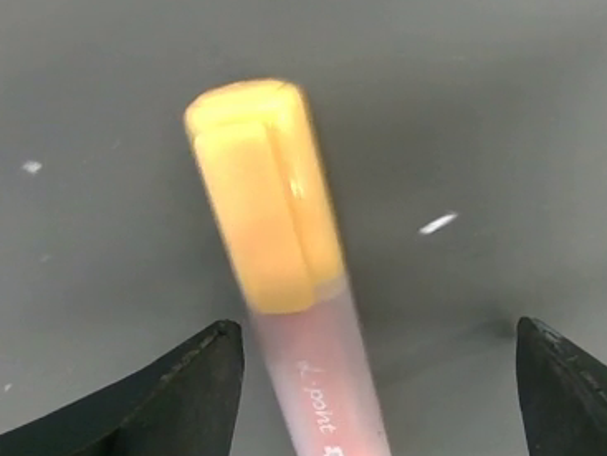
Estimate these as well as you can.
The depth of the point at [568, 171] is 0.13 m.
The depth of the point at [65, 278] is 0.16 m.
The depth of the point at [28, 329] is 0.17 m.
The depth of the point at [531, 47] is 0.12 m.
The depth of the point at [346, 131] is 0.13 m.
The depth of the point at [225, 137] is 0.12 m.
